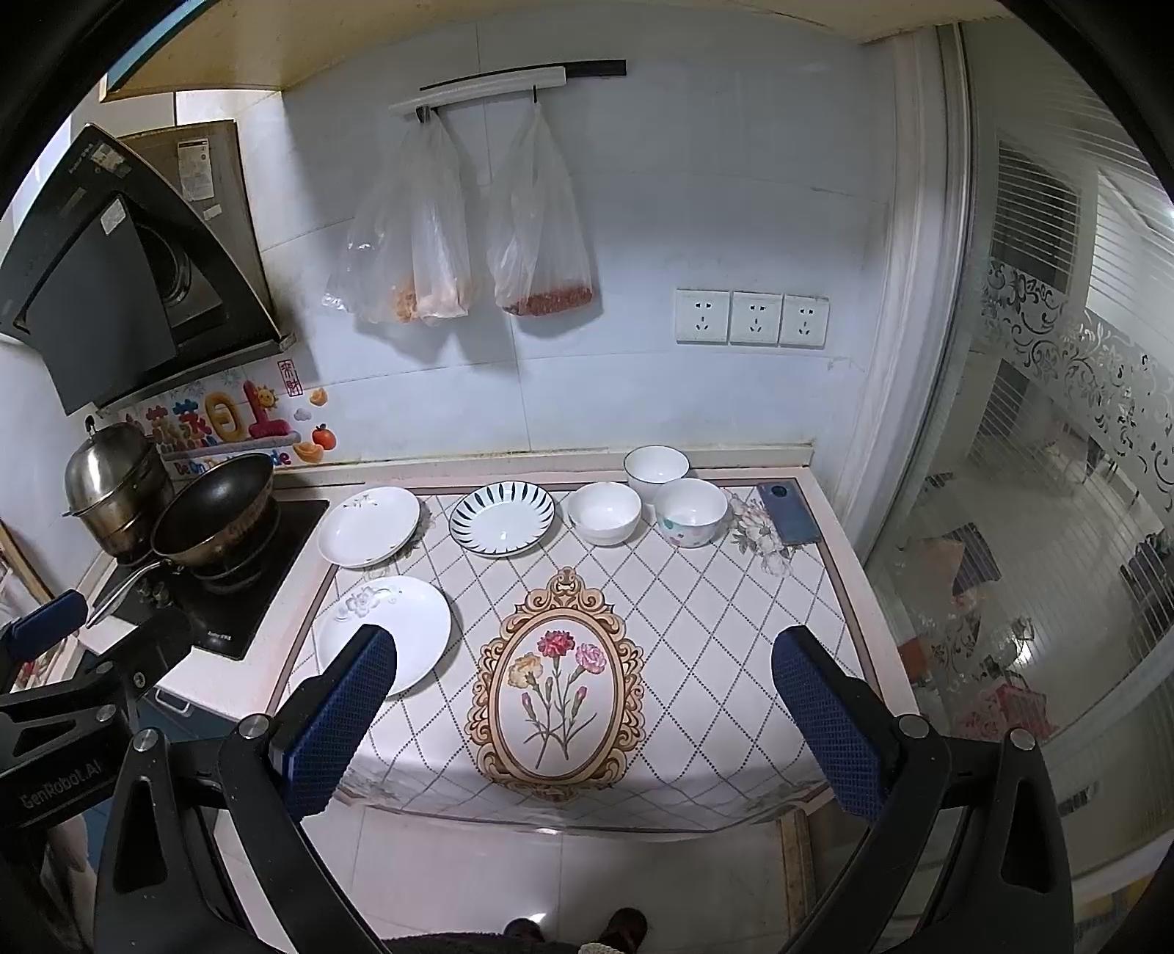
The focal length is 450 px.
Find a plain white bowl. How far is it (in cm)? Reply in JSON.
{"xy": [604, 511], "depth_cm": 75.0}
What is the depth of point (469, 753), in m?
0.46
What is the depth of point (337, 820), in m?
0.95
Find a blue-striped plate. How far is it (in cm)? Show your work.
Location: (503, 518)
Edges: (450, 533), (556, 506)
Size in pixels = √((556 − 450)² + (533 − 506)²) = 109 px
Real size ≈ 18.9 cm
Distance from the camera = focal length × real size / size in pixels = 450 × 18.9 / 109 = 78.0 cm
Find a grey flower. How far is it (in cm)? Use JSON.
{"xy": [359, 602], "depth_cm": 63.2}
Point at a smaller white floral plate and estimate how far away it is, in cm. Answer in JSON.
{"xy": [368, 526], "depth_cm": 79.5}
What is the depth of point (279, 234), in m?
0.55
